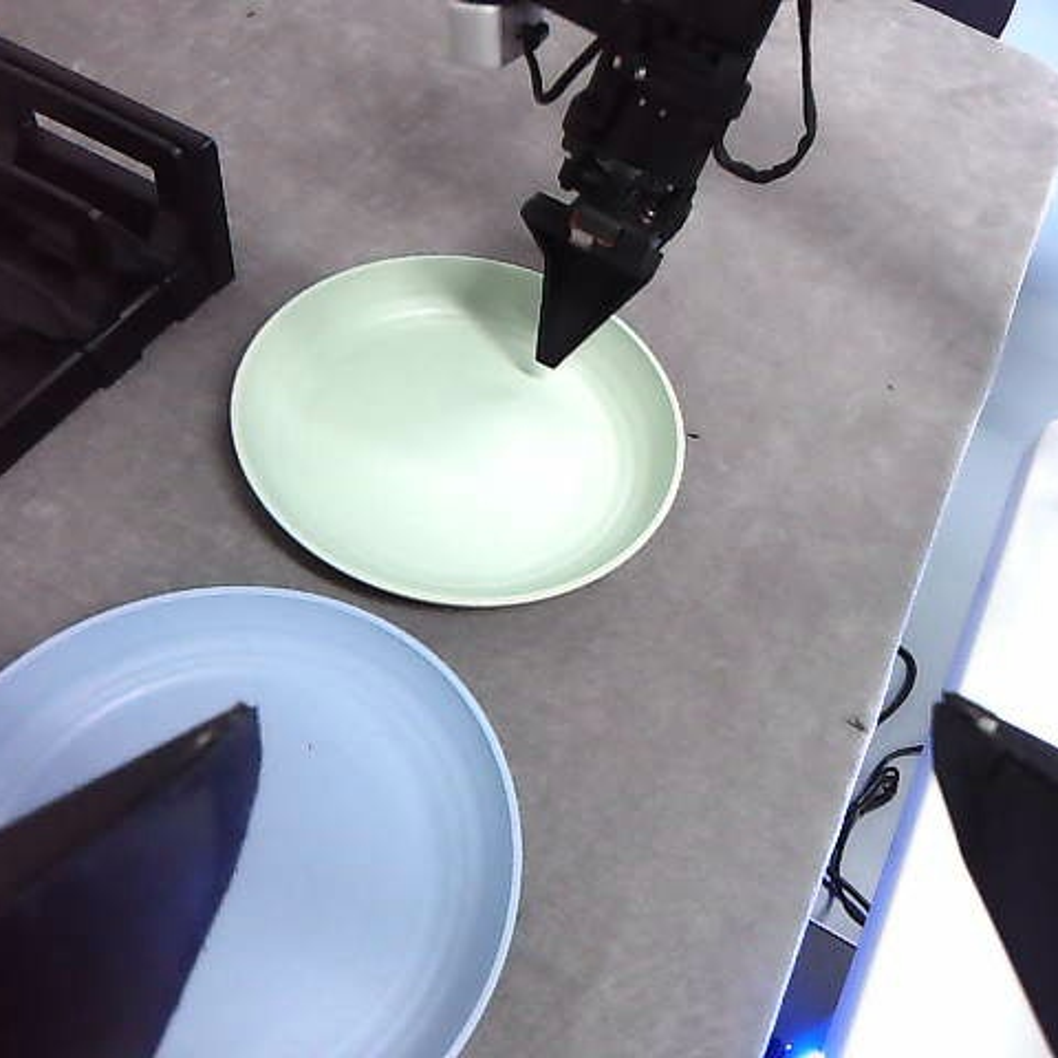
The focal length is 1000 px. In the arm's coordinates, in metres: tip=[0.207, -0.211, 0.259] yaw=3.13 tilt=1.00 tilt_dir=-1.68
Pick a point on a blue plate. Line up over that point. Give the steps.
Blue plate: at (320, 818)
Where the gripper would land: (489, 1056)
Gap right in the picture ≈ -0.030 m
Gap up in the picture ≈ -0.022 m (measured parallel to the ground, though from here the point appears above the landing spot)
Picture right, in the arm's axes = (cos(yaw), sin(yaw)) = (cos(3.13), sin(3.13)) = (-1.000, 0.012)
Picture up, in the arm's axes = (-sin(yaw), cos(yaw)) = (-0.012, -1.000)
Move = gap right * picture right + gap up * picture up = -0.030 * (-1.000, 0.012) + (-0.022) * (-0.012, -1.000) = (0.030, 0.022) m
Goal = tip + move = (0.207, -0.211) + (0.030, 0.022) = (0.237, -0.189) m
Distance to move = sqrt(0.030^2 + 0.022^2) = 0.037 m
Already lined up (within 0.02 m)? 0.037 >= 0.02, so no
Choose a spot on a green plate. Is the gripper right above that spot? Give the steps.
Green plate: at (430, 441)
Where the gripper would land: (489, 1056)
Gap right in the picture ≈ -0.043 m
Gap up in the picture ≈ 0.251 m
Picture right, in the arm's axes = (cos(yaw), sin(yaw)) = (cos(3.13), sin(3.13)) = (-1.000, 0.012)
Picture up, in the arm's axes = (-sin(yaw), cos(yaw)) = (-0.012, -1.000)
Move = gap right * picture right + gap up * picture up = -0.043 * (-1.000, 0.012) + 0.251 * (-0.012, -1.000) = (0.040, -0.252) m
Goal = tip + move = (0.207, -0.211) + (0.040, -0.252) = (0.247, -0.463) m
Distance to move = sqrt(0.040^2 + (-0.252)^2) = 0.255 m
Lined up (within 0.02 m)? 0.255 >= 0.02, so no
